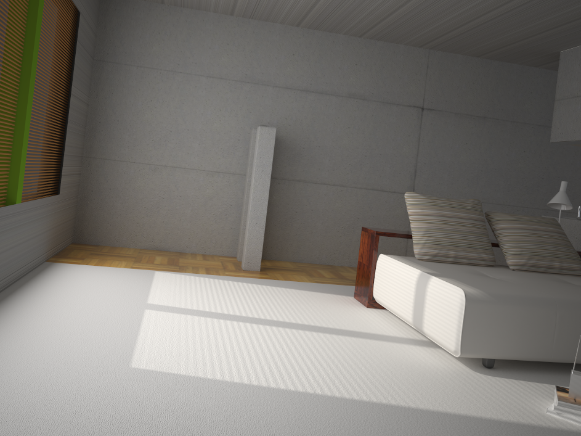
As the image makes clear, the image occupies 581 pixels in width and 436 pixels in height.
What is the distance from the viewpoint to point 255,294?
5144mm

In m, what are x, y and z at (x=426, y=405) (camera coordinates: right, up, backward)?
(0.71, -0.98, -2.95)

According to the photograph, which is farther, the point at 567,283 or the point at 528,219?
the point at 528,219

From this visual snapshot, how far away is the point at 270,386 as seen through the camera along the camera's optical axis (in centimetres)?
295

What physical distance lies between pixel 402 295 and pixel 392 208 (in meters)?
3.31

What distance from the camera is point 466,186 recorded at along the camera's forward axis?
7.82 metres

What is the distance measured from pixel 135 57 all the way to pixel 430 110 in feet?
13.4

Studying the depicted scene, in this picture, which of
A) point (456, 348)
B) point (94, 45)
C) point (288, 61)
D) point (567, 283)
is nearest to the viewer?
point (456, 348)

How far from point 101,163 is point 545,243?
5.14 metres

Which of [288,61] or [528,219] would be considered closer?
[528,219]

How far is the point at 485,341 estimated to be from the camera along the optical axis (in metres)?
3.60

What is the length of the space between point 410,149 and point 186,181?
3118 millimetres

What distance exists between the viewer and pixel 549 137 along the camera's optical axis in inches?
315

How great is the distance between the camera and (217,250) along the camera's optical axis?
7.21 metres

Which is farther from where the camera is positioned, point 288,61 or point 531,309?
point 288,61

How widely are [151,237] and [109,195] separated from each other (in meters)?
0.75

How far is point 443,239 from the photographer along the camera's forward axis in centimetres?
489

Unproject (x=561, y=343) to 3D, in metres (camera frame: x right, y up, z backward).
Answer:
(1.81, -0.83, -3.71)

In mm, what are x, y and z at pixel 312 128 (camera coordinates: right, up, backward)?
(292, 1209, -7305)

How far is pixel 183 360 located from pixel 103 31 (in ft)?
16.4

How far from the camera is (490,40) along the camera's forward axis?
6.78 metres

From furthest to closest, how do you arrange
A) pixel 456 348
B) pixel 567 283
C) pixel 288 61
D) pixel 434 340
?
pixel 288 61
pixel 567 283
pixel 434 340
pixel 456 348

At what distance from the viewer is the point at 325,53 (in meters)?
7.25
